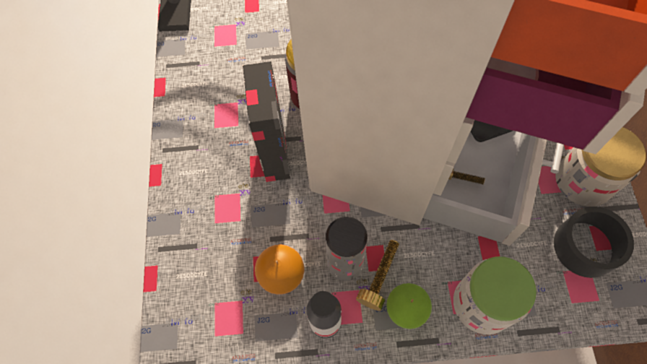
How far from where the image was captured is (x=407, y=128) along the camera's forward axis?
57.3 centimetres

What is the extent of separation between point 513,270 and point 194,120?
0.55 metres

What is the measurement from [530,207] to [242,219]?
0.42m

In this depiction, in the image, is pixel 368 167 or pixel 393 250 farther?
pixel 393 250

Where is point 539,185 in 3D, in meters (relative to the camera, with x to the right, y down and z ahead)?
(0.338, 0.006, 0.829)

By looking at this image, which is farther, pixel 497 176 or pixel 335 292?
pixel 497 176

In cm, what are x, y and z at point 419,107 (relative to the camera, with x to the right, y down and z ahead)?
(9.6, -7.4, 53.1)

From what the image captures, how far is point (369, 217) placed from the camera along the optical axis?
815 millimetres

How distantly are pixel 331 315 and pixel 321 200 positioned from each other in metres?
0.23

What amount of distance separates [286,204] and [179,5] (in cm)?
44.3

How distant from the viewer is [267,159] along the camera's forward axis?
0.77 m

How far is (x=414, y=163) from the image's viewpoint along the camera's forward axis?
2.094 ft

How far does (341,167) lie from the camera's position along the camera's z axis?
0.72 m

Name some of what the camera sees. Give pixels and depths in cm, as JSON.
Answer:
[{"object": "can", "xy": [346, 248], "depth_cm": 65.7}, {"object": "bolt", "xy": [378, 279], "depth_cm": 74.9}, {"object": "jar", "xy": [494, 295], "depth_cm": 65.5}]

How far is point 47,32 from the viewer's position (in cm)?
193.7

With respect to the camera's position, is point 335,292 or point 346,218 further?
point 335,292

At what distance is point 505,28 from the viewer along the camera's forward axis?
41.4 cm

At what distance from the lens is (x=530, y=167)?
750mm
